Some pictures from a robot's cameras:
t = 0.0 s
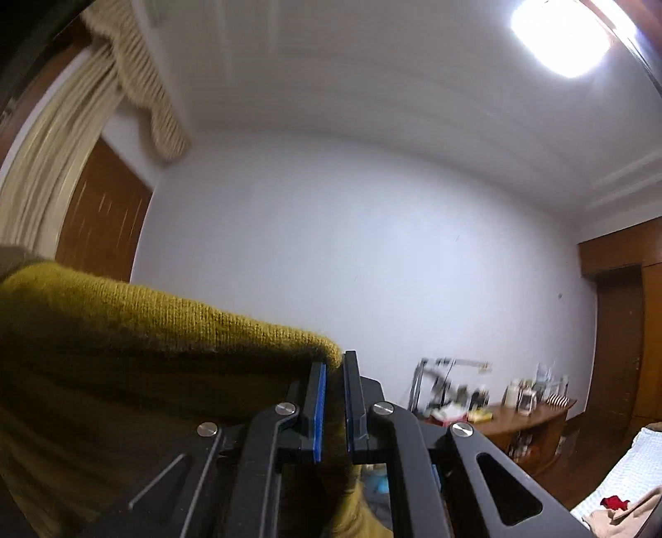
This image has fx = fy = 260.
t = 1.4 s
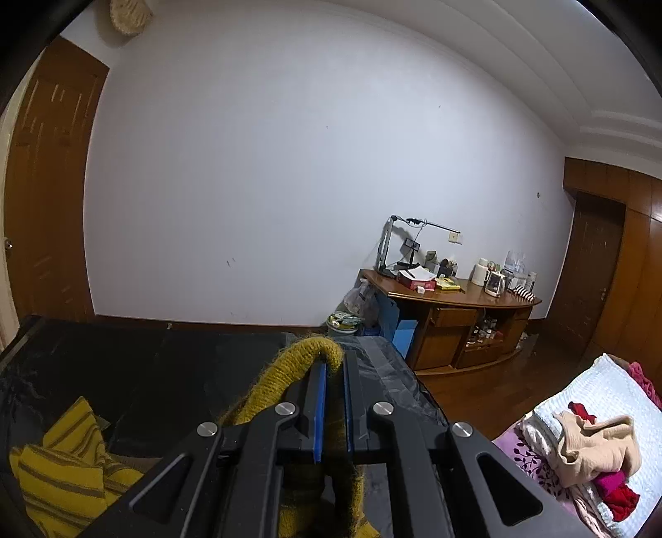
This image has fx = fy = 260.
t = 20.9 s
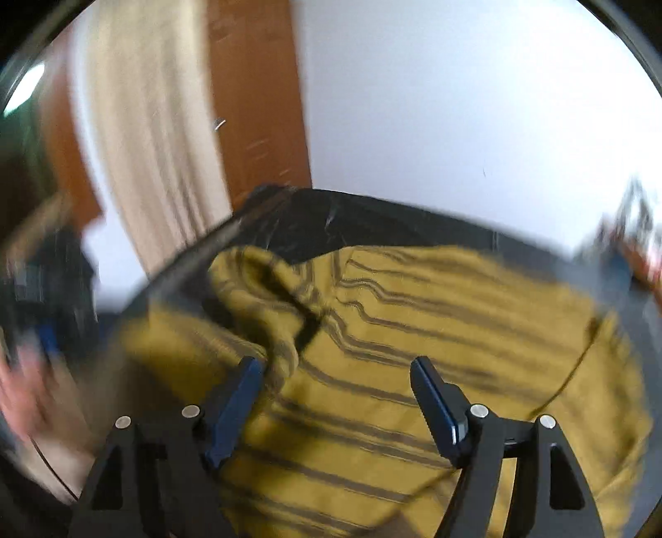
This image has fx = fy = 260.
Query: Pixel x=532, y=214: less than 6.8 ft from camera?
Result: Yep.
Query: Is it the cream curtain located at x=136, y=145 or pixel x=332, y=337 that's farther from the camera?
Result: The cream curtain located at x=136, y=145.
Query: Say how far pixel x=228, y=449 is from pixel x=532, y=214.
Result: 5.8 ft.
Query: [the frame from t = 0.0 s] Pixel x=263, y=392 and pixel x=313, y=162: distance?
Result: 6.3 ft.
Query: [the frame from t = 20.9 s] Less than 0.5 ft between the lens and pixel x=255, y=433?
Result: Nope.
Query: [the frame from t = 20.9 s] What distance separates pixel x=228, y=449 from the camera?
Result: 0.2 ft.
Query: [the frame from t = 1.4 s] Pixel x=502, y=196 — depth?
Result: 5.9 ft.
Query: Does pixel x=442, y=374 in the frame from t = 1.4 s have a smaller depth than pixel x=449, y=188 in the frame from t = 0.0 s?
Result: Yep.
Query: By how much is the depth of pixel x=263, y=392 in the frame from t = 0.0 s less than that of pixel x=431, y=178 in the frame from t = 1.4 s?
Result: 4.9 ft.
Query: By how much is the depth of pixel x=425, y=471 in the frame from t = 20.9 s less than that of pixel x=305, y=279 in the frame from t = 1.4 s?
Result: 4.9 ft.
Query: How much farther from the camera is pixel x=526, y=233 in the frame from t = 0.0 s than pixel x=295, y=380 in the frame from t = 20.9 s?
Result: 5.5 ft.
